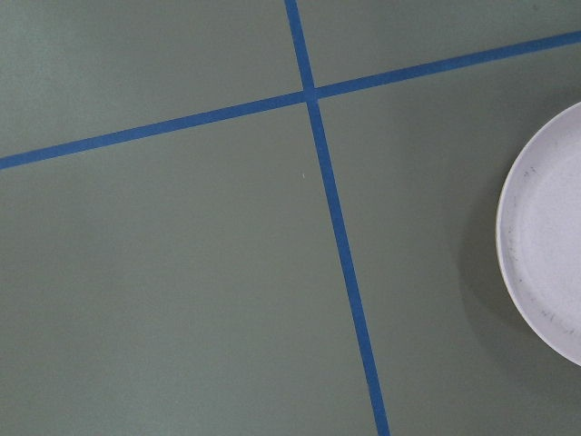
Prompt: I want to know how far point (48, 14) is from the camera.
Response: It's about 0.373m away.

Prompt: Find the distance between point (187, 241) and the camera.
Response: 0.367m from the camera.

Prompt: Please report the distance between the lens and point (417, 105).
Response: Maybe 0.363m.

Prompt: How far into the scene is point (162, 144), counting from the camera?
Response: Looks like 0.369m.

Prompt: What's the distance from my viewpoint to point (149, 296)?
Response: Close to 0.367m.

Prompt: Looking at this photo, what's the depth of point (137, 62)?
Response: The camera is 0.370m from point (137, 62).

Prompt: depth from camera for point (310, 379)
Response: Depth: 0.362m.

